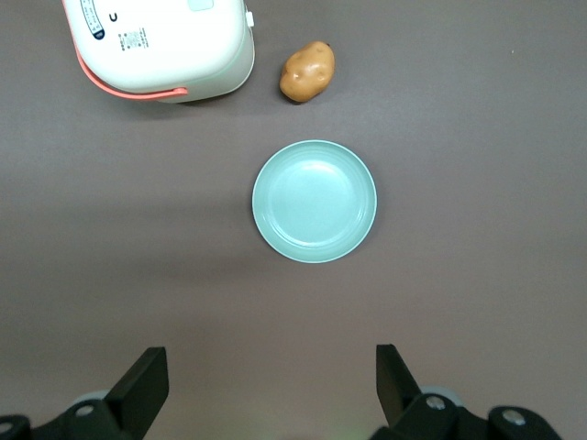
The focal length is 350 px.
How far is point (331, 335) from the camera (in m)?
0.628
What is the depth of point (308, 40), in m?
0.537
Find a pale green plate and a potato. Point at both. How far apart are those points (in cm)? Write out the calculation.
Pale green plate: at (315, 201), depth ≈ 57.5 cm
Potato: at (308, 71), depth ≈ 49.8 cm
Difference across the image ≈ 17.9 cm
Depth difference = 57.5 - 49.8 = 7.7 cm
Distance = √(difference across the image² + depth difference²) = √(17.9² + 7.7²) = 19.5 cm
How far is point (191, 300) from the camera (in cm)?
61.6
